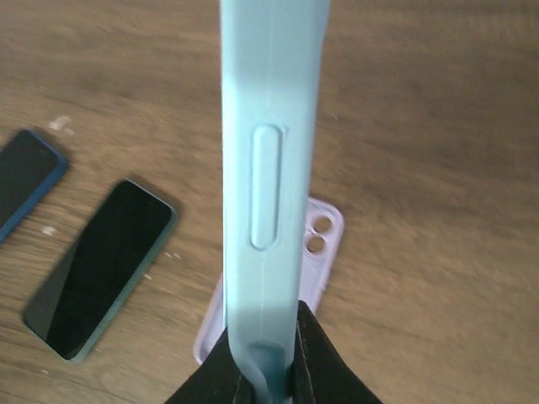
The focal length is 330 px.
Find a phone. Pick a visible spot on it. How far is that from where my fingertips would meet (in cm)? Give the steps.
Where the fingertips would meet: at (273, 320), depth ≈ 9.5 cm
Phone: at (77, 300), depth ≈ 27.0 cm
Ahead = object depth - fingertip depth = 27.0 - 9.5 = 17.5 cm
Right of the fingertips ≈ -15.9 cm
Down from the fingertips ≈ 4.8 cm
Total distance = √(ahead² + right² + down²) = √(17.5² + (-15.9)² + 4.8²) = 24.1 cm
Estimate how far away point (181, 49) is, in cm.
34.6
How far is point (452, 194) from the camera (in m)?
0.275
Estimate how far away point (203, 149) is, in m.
0.308
